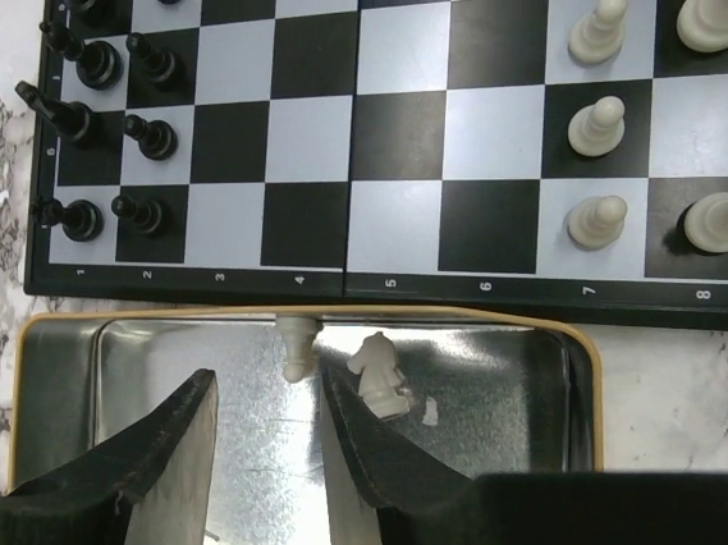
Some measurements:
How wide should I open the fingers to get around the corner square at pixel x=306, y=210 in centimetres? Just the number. 3.1
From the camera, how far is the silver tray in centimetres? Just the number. 19.4
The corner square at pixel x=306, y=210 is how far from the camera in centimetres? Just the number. 20.3
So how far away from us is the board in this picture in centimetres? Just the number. 19.6
